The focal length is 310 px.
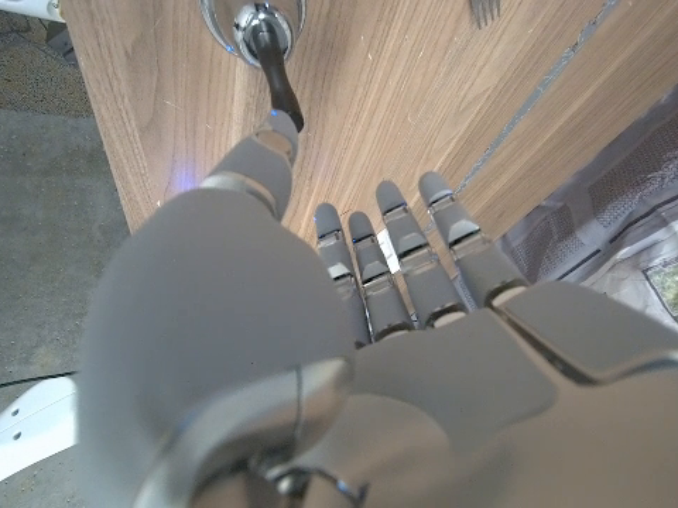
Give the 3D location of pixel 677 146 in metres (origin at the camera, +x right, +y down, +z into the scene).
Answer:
(0.481, -0.141, 0.430)

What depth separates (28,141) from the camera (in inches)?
43.02

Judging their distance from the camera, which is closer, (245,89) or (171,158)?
(245,89)

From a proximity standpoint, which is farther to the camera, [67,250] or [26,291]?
[67,250]

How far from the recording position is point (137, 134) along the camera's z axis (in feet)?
0.976

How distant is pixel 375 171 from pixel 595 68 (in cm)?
29.5

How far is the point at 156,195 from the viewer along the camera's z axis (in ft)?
1.182

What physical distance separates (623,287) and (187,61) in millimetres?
638

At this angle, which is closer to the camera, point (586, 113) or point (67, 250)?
point (586, 113)

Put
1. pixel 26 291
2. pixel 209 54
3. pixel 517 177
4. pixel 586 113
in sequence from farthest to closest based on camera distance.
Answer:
1. pixel 26 291
2. pixel 517 177
3. pixel 586 113
4. pixel 209 54

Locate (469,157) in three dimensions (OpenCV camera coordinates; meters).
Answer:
(0.193, -0.130, 0.457)

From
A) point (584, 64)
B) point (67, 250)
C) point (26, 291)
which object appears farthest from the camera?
point (67, 250)

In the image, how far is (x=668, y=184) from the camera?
0.432m

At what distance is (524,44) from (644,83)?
0.258m

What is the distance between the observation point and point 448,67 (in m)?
0.327

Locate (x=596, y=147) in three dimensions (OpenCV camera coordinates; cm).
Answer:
(44.9, -17.0, 53.2)

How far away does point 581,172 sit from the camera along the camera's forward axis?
580 mm

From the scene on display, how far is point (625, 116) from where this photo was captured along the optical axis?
18.89 inches

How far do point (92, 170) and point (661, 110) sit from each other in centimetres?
147.6

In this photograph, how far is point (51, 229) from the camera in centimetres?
96.3

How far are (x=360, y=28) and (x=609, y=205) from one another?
49.5 cm

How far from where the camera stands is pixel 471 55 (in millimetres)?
323

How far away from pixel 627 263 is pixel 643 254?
0.023m
